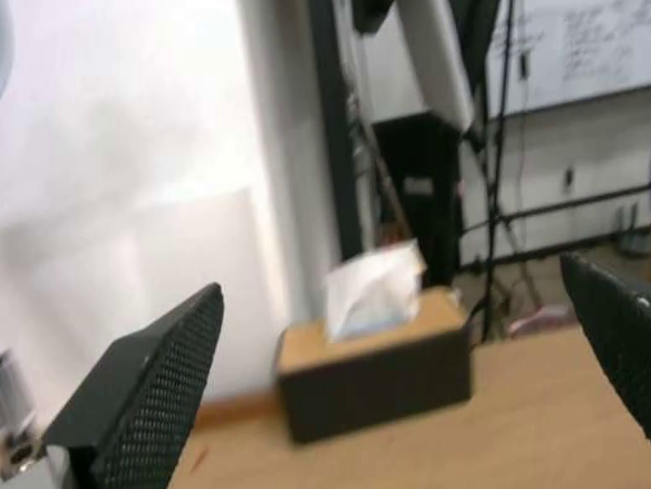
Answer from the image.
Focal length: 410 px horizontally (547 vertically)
Compute the depth difference, the spot at (641, 103) minus the spot at (496, 368). Answer in a sentence.
Answer:
I'd say 180.8 cm.
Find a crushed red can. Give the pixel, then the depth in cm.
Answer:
I don't see the crushed red can anywhere in the frame.
I'd like the distance from the camera to the spot at (236, 262). Tell me briefly.
Answer:
About 51.6 cm from the camera.
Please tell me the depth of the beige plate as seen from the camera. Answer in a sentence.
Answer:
I don't see a beige plate.
At which pixel can you see a tissue box, and how far away, in cm?
Answer:
(372, 361), 46.5 cm
